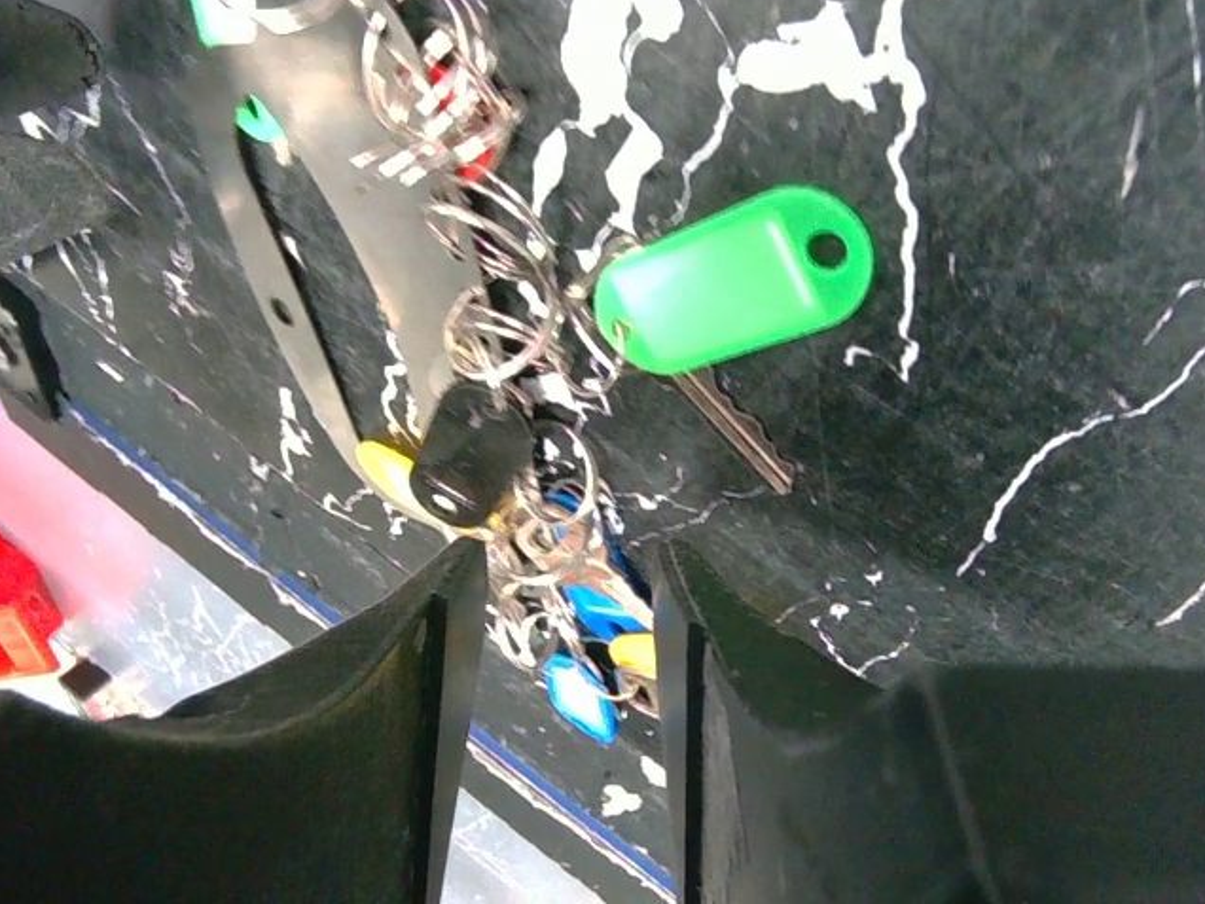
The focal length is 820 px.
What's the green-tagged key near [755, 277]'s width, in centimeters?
2.2 centimeters
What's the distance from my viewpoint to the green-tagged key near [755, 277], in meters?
0.124 meters
